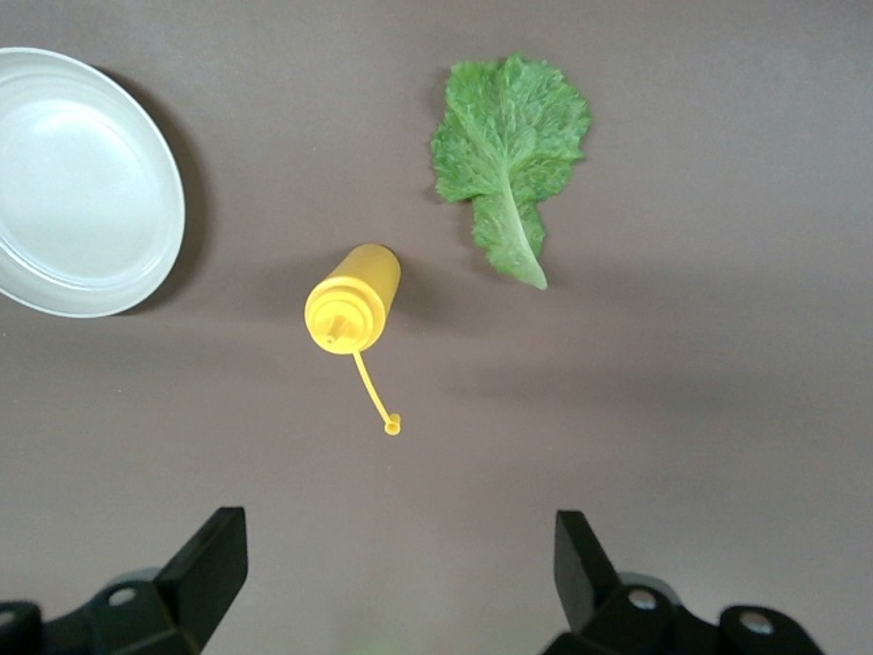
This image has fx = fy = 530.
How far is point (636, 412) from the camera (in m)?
0.481
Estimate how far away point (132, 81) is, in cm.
39.8
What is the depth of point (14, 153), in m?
0.409
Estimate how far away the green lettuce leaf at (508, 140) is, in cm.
38.6
